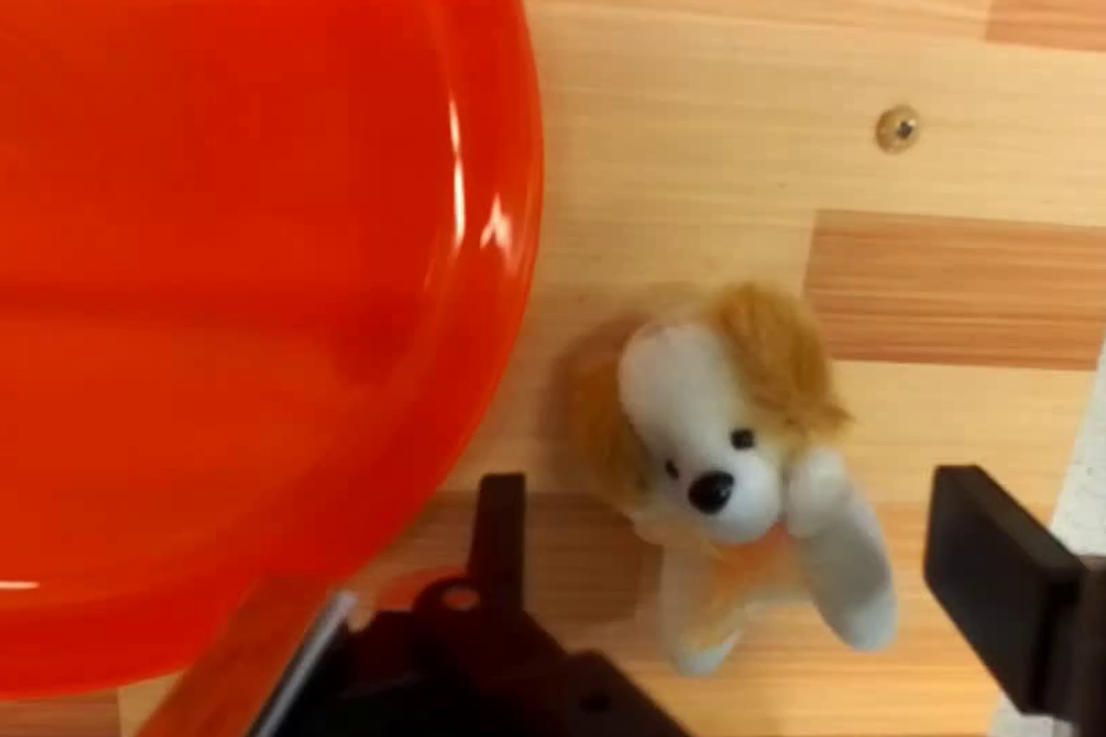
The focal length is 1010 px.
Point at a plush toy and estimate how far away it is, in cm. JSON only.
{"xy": [698, 428], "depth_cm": 17.5}
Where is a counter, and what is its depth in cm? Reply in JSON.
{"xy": [680, 96], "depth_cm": 16.9}
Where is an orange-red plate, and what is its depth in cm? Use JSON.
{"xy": [101, 261], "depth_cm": 16.9}
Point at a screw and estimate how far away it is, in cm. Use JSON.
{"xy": [898, 128], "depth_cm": 17.5}
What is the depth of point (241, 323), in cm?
17.5
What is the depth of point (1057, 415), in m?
0.20
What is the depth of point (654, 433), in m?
0.18
